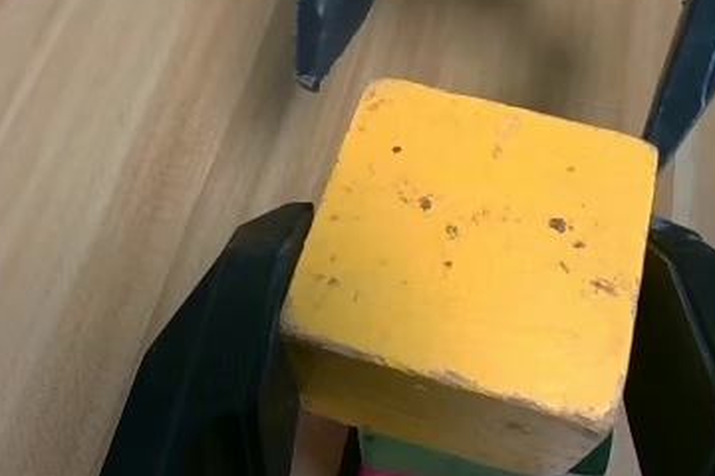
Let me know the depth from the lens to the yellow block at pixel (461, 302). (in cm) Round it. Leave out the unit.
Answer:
9
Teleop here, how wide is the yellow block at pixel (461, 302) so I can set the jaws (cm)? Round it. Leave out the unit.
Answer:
4
